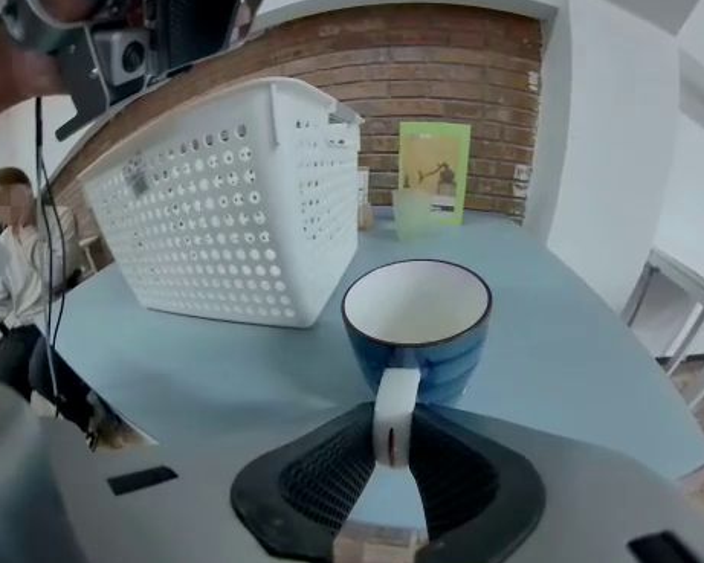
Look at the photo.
Depth reading at the spot at (495, 373)? Tell me briefly.
=> Its depth is about 17 cm.
Please determine whether the white basket at (232, 205) is closer to the camera than the spot at (477, 202).
=> yep
Where along the depth axis is the blue cup at (417, 318), counting from the camera? Tell me briefly.
=> About 14 cm from the camera.
Determine whether the spot at (400, 481) or the spot at (327, 110) is closer to the camera. Tell me briefly.
=> The closer one is the spot at (400, 481).
Quick one: depth of the spot at (481, 296)? Tell me briefly.
=> It's about 12 cm away.
For this image, determine the depth of the worktop at (590, 369). Tell me briefly.
=> Roughly 14 cm from the viewpoint.
How far is the spot at (303, 275) from me, looking through this camera? Tell me briefly.
=> Somewhere near 21 cm.
